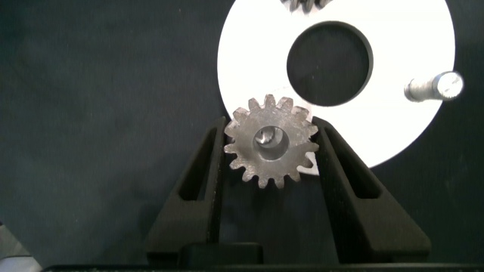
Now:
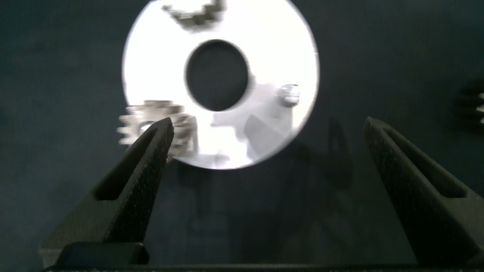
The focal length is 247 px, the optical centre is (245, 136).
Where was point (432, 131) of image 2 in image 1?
out of view
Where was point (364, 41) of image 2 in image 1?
out of view
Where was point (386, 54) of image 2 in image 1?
out of view
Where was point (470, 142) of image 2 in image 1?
out of view
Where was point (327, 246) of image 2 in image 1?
out of view
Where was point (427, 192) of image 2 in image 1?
on the gripper
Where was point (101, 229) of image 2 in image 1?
on the gripper
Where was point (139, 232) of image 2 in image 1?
on the gripper
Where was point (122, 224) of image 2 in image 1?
on the gripper
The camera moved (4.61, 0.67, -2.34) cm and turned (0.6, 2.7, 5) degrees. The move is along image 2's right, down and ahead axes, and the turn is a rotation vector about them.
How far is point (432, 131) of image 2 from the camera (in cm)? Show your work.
In image 1: out of view, so can't triangulate
Estimated depth ≈ 17.4 cm
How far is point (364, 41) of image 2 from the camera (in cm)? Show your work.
In image 1: out of view, so can't triangulate
Estimated depth ≈ 16.9 cm
